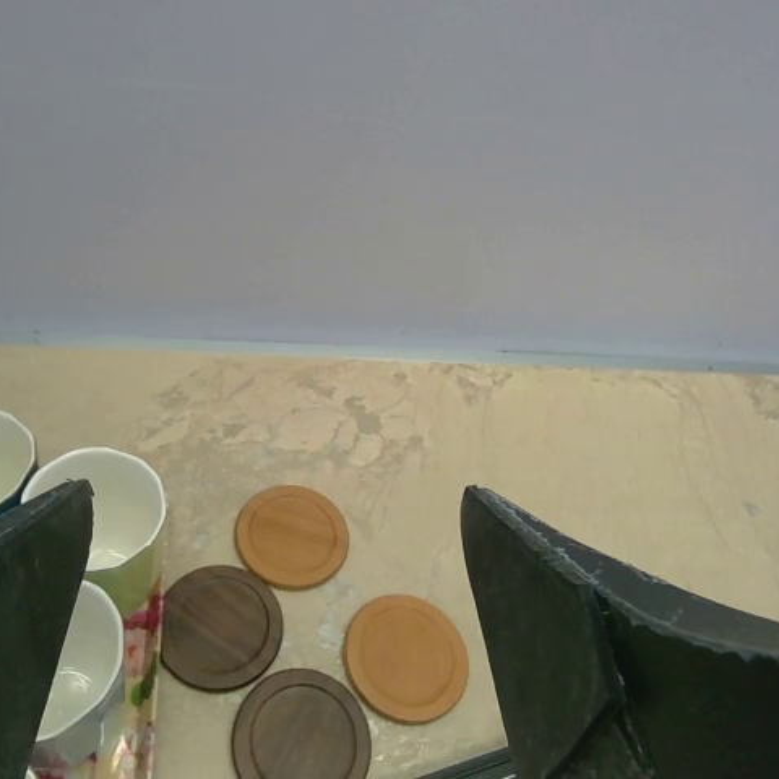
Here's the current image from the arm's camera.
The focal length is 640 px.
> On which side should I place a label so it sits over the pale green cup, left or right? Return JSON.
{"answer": "left"}
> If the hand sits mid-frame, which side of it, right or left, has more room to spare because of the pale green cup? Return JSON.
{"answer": "right"}
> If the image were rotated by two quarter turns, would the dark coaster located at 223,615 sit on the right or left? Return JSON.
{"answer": "right"}
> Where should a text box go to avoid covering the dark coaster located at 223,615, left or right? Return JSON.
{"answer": "right"}
